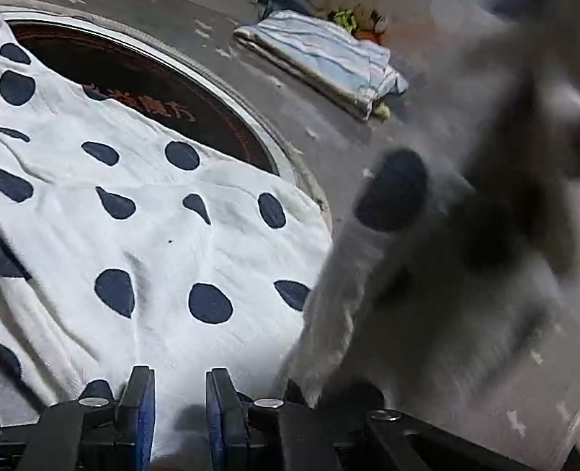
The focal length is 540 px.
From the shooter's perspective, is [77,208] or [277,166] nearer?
[77,208]

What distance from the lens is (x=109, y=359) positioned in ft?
0.480

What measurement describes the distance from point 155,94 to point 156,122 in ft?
0.145

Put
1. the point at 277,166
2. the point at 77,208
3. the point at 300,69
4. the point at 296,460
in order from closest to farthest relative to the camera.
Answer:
1. the point at 296,460
2. the point at 77,208
3. the point at 277,166
4. the point at 300,69

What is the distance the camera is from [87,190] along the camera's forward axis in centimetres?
20.3

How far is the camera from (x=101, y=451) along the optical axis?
0.285ft

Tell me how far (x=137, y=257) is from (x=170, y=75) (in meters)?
0.262

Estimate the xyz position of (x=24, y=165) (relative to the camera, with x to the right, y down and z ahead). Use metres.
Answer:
(-0.105, -0.029, 0.194)

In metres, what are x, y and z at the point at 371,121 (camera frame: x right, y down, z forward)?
(0.113, -0.152, 0.708)

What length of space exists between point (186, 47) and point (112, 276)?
1.219 feet

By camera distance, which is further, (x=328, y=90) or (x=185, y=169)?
(x=328, y=90)

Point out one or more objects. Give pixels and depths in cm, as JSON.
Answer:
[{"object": "round dark inset", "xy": [148, 91], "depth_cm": 35.9}, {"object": "folded pale blue cloth", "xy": [328, 62], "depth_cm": 66.8}, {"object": "polka-dot garment", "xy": [61, 177], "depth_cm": 20.2}]

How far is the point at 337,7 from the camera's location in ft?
7.680

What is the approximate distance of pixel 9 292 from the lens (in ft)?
0.478

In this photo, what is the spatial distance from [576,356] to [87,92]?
577 mm

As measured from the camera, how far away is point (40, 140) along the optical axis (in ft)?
0.722

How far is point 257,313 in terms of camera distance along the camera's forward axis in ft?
0.641

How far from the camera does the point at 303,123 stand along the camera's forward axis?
20.00 inches
